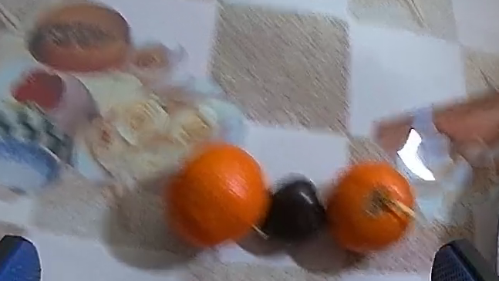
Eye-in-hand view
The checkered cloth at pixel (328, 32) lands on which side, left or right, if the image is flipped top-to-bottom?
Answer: right
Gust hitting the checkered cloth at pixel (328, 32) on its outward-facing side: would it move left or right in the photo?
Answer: left
